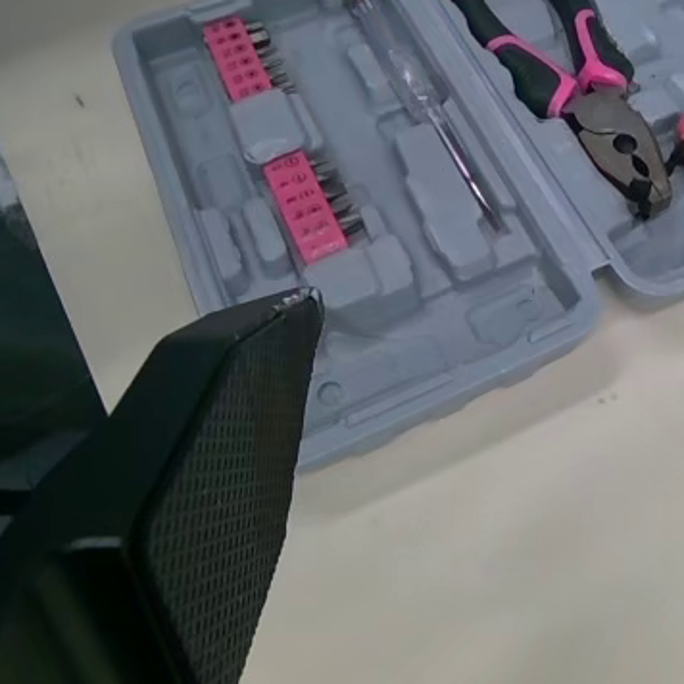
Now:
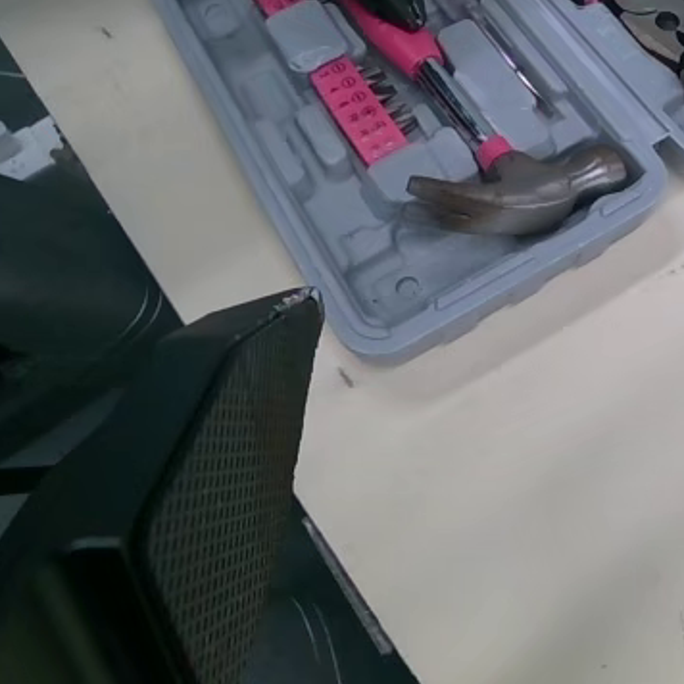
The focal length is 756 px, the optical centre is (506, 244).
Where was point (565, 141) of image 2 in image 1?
[507, 257]
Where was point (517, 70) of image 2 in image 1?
[470, 179]
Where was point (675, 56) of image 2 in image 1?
[626, 181]
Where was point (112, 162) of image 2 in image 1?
[60, 233]
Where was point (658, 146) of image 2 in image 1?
[597, 273]
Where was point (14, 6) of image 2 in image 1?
out of view
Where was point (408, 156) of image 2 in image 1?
[346, 260]
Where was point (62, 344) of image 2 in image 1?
[11, 391]
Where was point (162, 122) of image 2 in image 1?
[116, 196]
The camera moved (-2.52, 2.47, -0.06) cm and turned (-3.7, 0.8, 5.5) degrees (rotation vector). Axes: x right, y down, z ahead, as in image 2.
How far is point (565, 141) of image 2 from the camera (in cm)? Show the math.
In image 1: (507, 257)
Lens distortion: small
Without the rotation = (507, 257) rotated by (3.7, -0.8, -5.5) degrees = (495, 209)
Disparity in x = 495 - 565 = -70 px
Pixels from centre = 495 - 506 = -11 px
Depth = (focal length · move right - pixels from centre · move ahead) / disparity = (756 · (-2.52) - (-11) · (-0.06)) / (-70) = (-1905.12 - 0.66) / (-70) = -1905.78 / (-70) = 27.2 cm
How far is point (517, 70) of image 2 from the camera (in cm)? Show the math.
In image 1: (470, 179)
Lens distortion: small
Without the rotation = (470, 179) rotated by (3.7, -0.8, -5.5) degrees = (451, 134)
Disparity in x = 451 - 517 = -66 px
Pixels from centre = 451 - 506 = -55 px
Depth = (focal length · move right - pixels from centre · move ahead) / disparity = (756 · (-2.52) - (-55) · (-0.06)) / (-66) = (-1905.12 - 3.3) / (-66) = -1908.42 / (-66) = 28.9 cm
